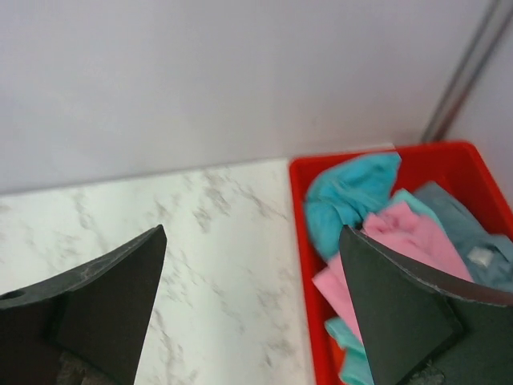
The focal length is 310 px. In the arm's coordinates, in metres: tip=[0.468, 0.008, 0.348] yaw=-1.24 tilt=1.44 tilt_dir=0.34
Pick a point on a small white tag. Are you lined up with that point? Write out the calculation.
Small white tag: pixel (482, 257)
Where the gripper would land if lowered vertically: (274, 339)
Offset right in the image ≈ 0.269 m
Offset up in the image ≈ 0.079 m
Image right, in the arm's axes = (cos(yaw), sin(yaw)) = (cos(-1.24), sin(-1.24)) = (0.325, -0.946)
Image up, in the arm's axes = (-sin(yaw), cos(yaw)) = (0.946, 0.325)
Move = offset right · image right + offset up · image up = 0.269 · (0.325, -0.946) + 0.079 · (0.946, 0.325) = (0.162, -0.229) m
Goal = tip + move = (0.468, 0.008) + (0.162, -0.229) = (0.630, -0.221) m
Length of the move = √(0.162² + (-0.229)²) = 0.281 m
Lined up (within 0.02 m)? 0.281 ≥ 0.02, so no
